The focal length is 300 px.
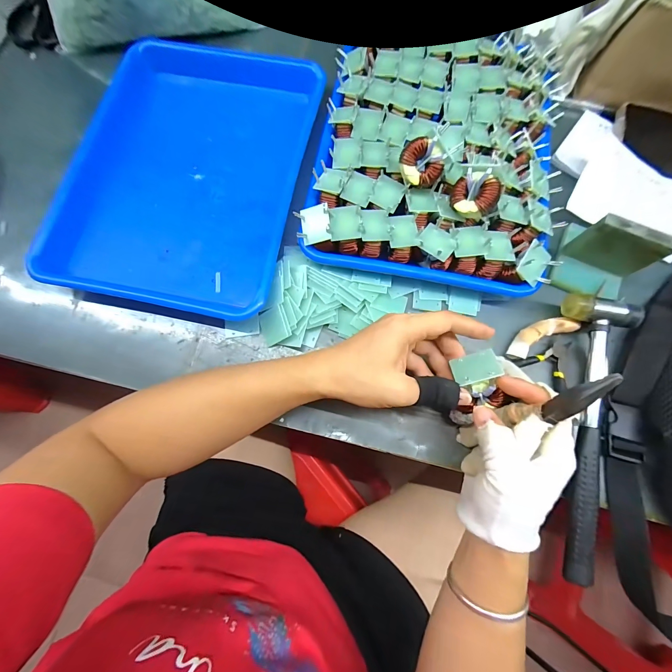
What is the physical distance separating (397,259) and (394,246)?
1.7cm

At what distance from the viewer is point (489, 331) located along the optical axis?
24.3 centimetres

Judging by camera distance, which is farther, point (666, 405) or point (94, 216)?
point (94, 216)

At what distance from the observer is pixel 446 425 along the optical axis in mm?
291

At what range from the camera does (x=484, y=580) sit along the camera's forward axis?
231mm

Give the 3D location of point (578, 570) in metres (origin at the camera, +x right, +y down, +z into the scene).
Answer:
(0.199, 0.192, 0.248)

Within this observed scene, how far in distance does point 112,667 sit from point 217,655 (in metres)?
0.063

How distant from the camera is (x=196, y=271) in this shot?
0.325 metres

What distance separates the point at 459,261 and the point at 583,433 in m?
0.190

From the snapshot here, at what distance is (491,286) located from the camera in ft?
0.974

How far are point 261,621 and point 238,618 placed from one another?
0.94 inches

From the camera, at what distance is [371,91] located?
333 mm

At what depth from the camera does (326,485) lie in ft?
1.732

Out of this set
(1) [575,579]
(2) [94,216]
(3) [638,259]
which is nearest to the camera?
(1) [575,579]

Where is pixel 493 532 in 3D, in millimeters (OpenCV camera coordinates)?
(112, 140, 215)

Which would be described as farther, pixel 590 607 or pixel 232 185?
pixel 590 607

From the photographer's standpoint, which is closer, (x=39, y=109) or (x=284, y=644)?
(x=284, y=644)

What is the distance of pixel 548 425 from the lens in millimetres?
211

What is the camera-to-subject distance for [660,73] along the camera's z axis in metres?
0.337

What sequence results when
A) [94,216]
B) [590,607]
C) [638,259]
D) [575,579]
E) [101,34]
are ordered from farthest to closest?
[590,607]
[101,34]
[94,216]
[638,259]
[575,579]

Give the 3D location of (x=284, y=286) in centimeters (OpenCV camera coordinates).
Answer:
(-5.2, -5.0, 30.4)

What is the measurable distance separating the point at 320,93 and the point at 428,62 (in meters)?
0.124

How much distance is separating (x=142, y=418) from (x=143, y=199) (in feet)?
0.837
